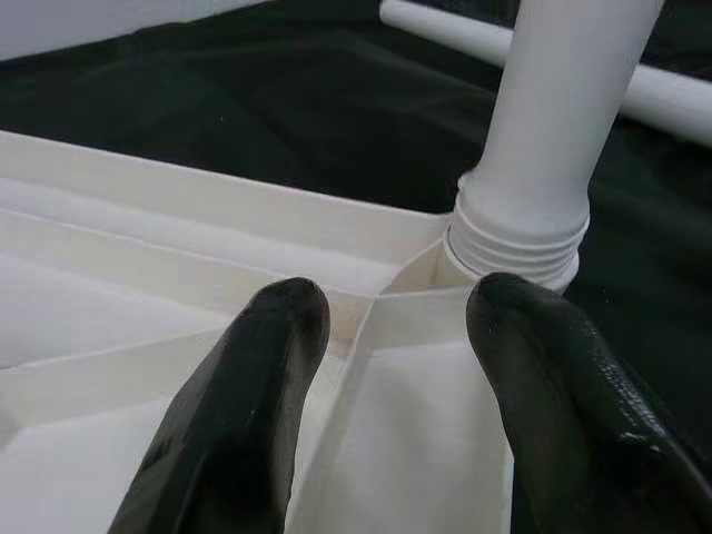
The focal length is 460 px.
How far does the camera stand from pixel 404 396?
15.7cm

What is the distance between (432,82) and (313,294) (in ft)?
1.004

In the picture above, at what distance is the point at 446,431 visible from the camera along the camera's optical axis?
0.149m

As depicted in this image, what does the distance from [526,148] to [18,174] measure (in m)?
0.254

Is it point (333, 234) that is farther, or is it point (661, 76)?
point (661, 76)

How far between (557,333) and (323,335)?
46 millimetres

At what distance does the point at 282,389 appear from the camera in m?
0.064

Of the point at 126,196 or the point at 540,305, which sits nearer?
the point at 540,305

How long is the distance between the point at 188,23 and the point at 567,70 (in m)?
0.405

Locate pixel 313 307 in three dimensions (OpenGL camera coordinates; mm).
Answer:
(-9, -8, -91)

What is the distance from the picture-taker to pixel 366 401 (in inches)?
6.14

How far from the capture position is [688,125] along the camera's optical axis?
30.0 cm

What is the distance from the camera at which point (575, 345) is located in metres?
0.067

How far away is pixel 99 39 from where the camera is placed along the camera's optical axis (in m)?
0.400

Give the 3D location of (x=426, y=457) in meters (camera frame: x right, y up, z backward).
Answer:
(0.021, -0.060, -0.142)

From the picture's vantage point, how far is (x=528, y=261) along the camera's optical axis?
6.83 inches

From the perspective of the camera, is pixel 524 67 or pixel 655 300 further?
pixel 655 300

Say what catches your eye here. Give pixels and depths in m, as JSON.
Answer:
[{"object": "corner leg", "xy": [546, 122], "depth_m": 0.142}]
